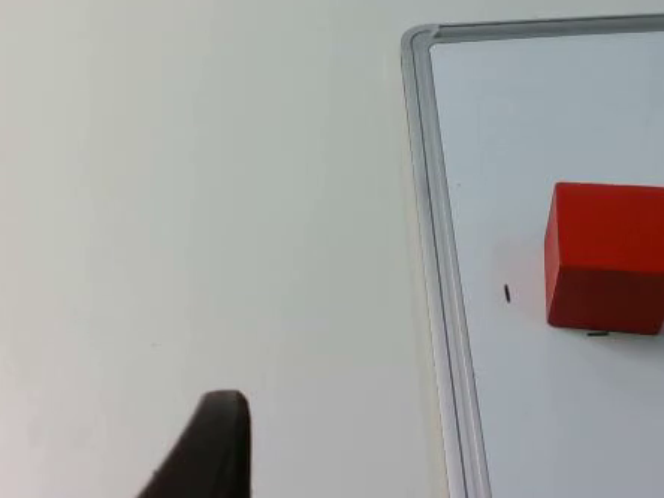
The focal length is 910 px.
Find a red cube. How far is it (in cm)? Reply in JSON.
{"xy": [612, 253], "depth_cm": 39.6}
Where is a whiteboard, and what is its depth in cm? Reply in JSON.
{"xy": [618, 432], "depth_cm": 39.7}
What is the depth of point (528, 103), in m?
0.535
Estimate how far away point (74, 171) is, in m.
0.525
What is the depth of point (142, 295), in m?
0.464
